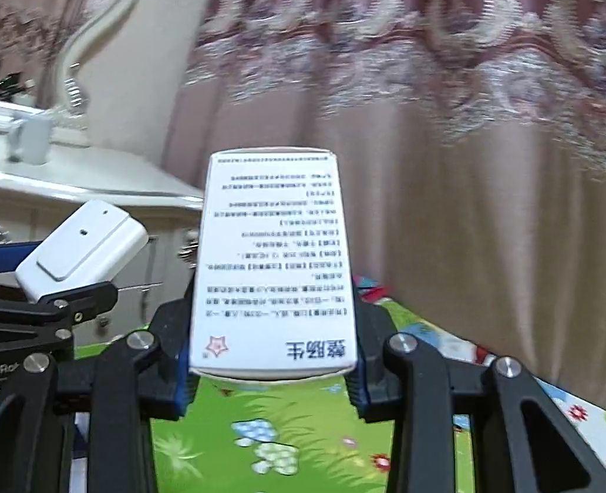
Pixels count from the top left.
From the lens, point (370,329) is about four inches away.
The vector from point (169,136) to point (528,293) has a length of forty inches.
Comparing point (528,293) and point (457,397), the smaller distance from the camera belongs to point (457,397).
